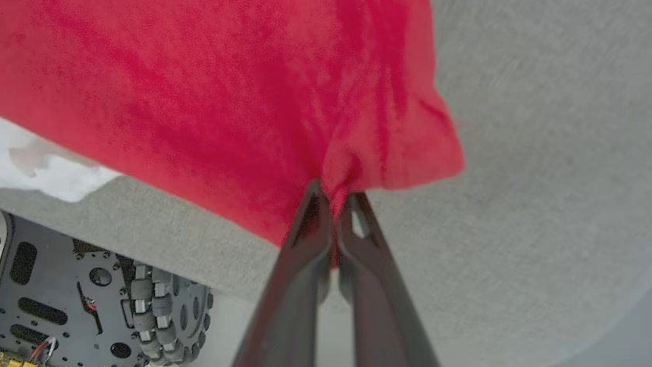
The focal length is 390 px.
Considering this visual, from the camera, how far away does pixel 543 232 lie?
0.664 feet

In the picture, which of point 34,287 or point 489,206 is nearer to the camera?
point 489,206

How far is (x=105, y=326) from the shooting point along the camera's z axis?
1.469 ft

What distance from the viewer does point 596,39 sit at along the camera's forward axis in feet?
0.530

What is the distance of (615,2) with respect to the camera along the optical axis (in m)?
0.156

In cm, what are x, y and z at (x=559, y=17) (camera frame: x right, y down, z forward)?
(9.9, -7.0, 15.6)

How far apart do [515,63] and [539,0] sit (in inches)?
1.04

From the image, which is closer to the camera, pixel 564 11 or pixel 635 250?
pixel 564 11

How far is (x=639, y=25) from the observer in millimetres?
161

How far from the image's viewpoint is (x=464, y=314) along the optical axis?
0.224m

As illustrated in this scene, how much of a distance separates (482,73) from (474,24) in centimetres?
2.1

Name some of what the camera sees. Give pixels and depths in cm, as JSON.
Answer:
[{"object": "garment", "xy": [142, 29], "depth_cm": 15.6}]

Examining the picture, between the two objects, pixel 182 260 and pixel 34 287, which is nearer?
pixel 182 260

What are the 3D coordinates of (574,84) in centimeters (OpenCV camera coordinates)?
(11.2, -4.5, 17.0)

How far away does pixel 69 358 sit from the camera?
47.9 cm

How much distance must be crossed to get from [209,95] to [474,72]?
0.116 m

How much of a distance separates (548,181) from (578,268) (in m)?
0.063

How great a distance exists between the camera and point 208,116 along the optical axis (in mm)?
167
